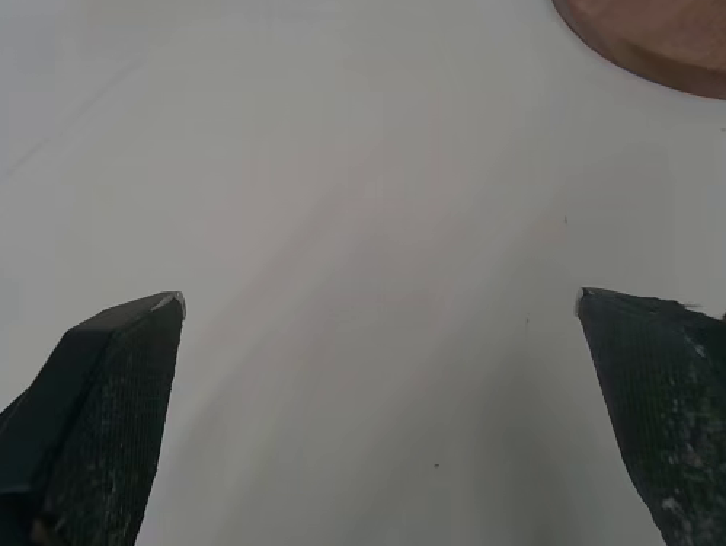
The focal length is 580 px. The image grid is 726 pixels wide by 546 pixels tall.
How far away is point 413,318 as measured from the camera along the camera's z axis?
173 mm

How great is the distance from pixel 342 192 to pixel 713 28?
0.133 meters

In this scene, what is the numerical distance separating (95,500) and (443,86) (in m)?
0.187

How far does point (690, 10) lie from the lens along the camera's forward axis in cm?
19.3

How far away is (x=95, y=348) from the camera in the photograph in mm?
71

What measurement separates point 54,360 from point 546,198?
0.153 meters

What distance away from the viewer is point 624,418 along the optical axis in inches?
3.52

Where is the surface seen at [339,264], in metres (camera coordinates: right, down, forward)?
(-0.008, -0.003, 0.187)

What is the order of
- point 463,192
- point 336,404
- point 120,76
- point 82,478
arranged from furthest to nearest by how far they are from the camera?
point 120,76 > point 463,192 > point 336,404 > point 82,478

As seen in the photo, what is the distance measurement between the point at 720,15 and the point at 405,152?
4.41 inches

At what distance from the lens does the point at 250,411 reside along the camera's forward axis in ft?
0.550

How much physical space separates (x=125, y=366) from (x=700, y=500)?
0.242 ft

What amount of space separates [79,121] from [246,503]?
7.37 inches

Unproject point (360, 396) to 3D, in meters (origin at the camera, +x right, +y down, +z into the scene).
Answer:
(-0.001, 0.035, 0.164)

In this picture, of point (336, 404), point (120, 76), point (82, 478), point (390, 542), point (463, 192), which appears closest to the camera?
point (82, 478)

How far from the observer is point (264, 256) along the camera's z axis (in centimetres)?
19.5

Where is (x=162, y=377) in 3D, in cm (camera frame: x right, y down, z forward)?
(-3.2, 1.7, 9.1)

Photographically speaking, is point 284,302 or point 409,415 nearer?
point 409,415

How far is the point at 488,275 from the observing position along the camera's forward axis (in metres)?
0.174

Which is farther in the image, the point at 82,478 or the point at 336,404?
the point at 336,404

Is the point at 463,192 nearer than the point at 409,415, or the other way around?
the point at 409,415

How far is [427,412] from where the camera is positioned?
15.7 centimetres

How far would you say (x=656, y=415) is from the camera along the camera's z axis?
0.081 m
